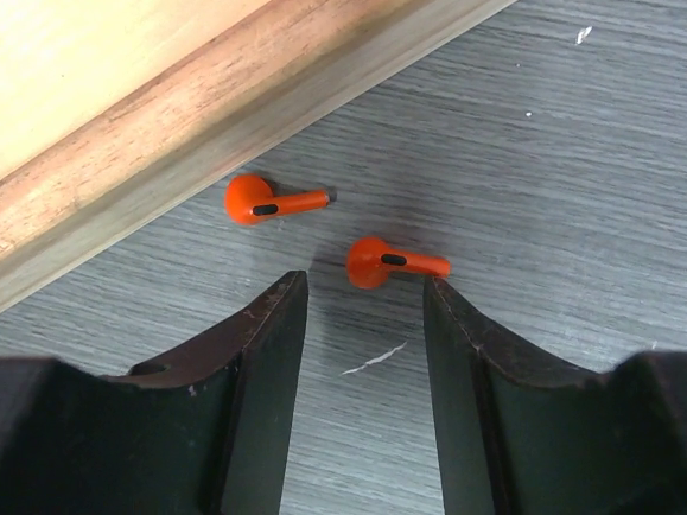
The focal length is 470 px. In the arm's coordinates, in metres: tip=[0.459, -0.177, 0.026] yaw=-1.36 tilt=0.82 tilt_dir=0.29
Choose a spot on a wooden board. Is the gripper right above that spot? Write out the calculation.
Wooden board: at (351, 25)
Going straight down, the gripper lands at: (362, 284)
Gap right in the image ≈ 0.001 m
Gap up in the image ≈ 0.063 m
Image right, in the arm's axes = (cos(yaw), sin(yaw)) = (cos(-1.36), sin(-1.36)) = (0.209, -0.978)
Image up, in the arm's axes = (-sin(yaw), cos(yaw)) = (0.978, 0.209)
Move = gap right × image right + gap up × image up = 0.001 × (0.209, -0.978) + 0.063 × (0.978, 0.209) = (0.062, 0.012) m
Target = tip + move = (0.459, -0.177) + (0.062, 0.012) = (0.521, -0.165) m
Length of the move = √(0.062² + 0.012²) = 0.063 m
Lined up (within 0.02 m)? 0.063 ≥ 0.02, so no
